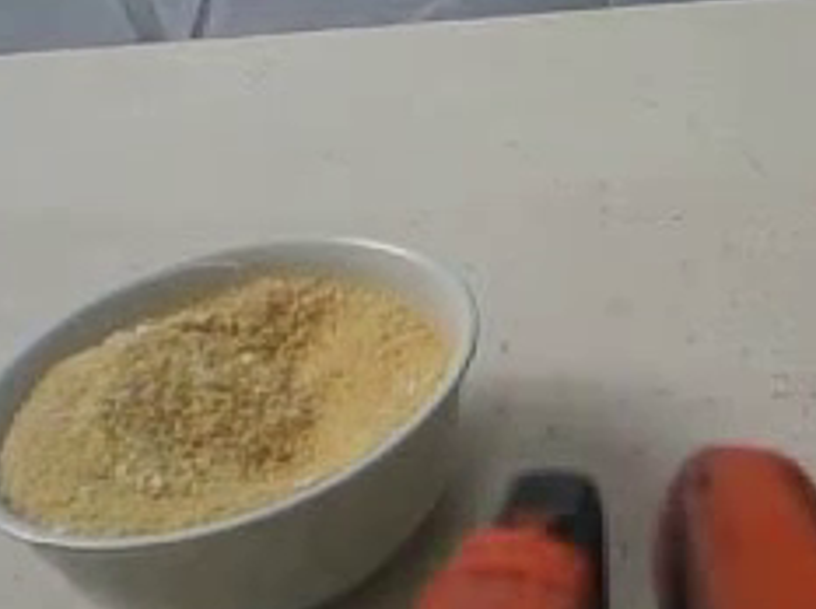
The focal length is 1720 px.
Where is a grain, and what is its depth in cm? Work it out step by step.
Pixel: (215, 407)
Endpoints: (2, 489), (434, 325)
Size in pixels = √((434 - 2)² + (489 - 325)²) = 462 px
Actual size ≈ 10.9 cm
Distance from the camera = focal length · actual size / size in pixels = 1720 · 10.9 / 462 = 40.6 cm
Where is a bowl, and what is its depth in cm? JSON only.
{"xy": [246, 572], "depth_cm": 38.0}
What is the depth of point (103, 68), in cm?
76.3
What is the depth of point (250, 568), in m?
0.38
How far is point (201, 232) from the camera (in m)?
0.61
